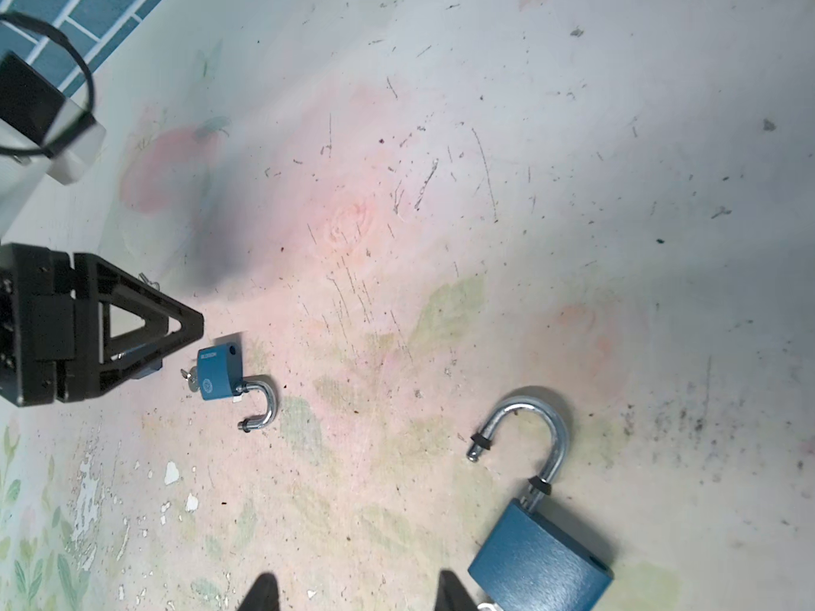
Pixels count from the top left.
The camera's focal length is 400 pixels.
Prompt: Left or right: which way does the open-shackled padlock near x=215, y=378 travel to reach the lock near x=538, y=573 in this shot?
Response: right

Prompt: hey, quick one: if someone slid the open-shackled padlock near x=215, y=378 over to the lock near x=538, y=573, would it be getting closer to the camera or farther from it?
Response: closer

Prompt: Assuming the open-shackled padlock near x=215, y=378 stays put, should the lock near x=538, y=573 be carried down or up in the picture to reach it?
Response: up

